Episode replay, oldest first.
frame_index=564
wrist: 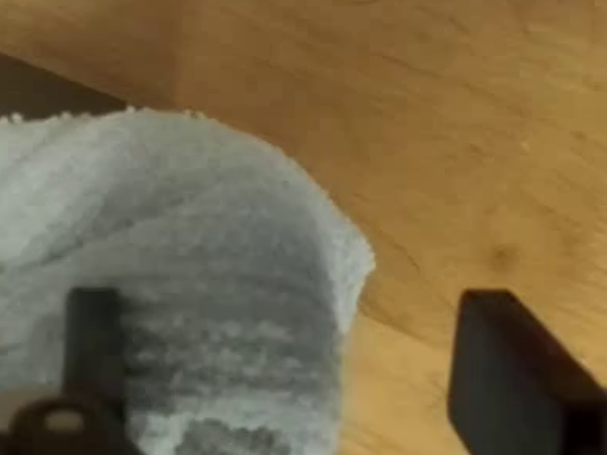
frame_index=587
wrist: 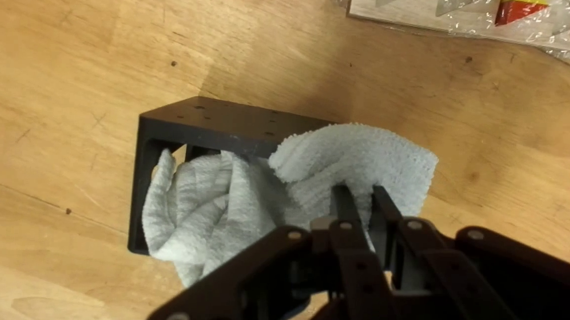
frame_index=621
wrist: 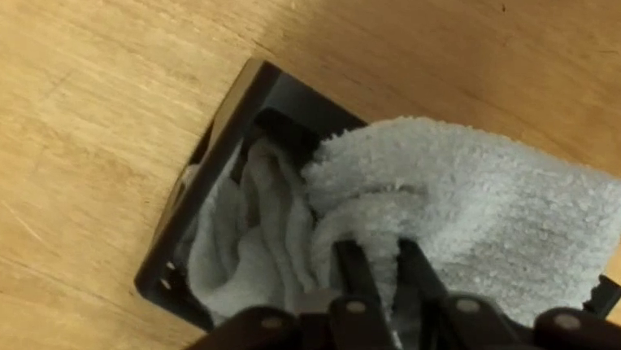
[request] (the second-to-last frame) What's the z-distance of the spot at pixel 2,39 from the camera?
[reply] 303 mm
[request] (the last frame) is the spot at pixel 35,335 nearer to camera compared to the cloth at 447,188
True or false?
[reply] false
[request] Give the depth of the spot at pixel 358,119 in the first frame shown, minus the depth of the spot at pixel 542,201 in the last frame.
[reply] 153 mm
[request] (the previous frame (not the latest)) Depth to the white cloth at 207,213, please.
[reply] 186 mm
